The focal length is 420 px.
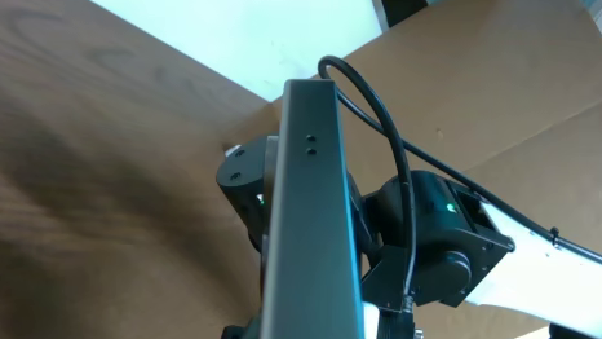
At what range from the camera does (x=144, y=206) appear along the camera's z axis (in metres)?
0.482

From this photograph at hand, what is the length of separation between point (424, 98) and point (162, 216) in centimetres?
77.4

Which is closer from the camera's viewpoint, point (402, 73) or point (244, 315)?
point (244, 315)

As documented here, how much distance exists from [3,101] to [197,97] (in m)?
0.423

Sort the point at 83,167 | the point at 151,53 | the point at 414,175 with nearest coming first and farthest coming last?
the point at 414,175, the point at 83,167, the point at 151,53

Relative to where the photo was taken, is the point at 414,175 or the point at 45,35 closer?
the point at 414,175

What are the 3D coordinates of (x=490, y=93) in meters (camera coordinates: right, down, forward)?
(0.460, -0.183, 1.013)

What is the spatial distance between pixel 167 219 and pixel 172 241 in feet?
0.096

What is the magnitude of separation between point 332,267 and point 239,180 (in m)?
0.166

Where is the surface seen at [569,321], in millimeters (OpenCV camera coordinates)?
(200, 113, 299)

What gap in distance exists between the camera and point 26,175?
0.359 meters

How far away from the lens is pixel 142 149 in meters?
0.542

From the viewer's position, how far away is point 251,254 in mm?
665

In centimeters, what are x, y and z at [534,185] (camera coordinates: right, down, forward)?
(54.5, 3.8, 96.1)

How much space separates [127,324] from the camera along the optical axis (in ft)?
1.230

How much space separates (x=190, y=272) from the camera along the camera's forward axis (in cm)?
50.0

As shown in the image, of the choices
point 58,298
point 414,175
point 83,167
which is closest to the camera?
point 414,175

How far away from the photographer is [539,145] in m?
0.967

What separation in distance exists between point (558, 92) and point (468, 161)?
25.5 cm

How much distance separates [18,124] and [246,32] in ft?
1.825

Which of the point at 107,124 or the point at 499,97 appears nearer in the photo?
the point at 107,124

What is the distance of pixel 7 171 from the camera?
344 mm

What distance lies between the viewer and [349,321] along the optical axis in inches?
2.70
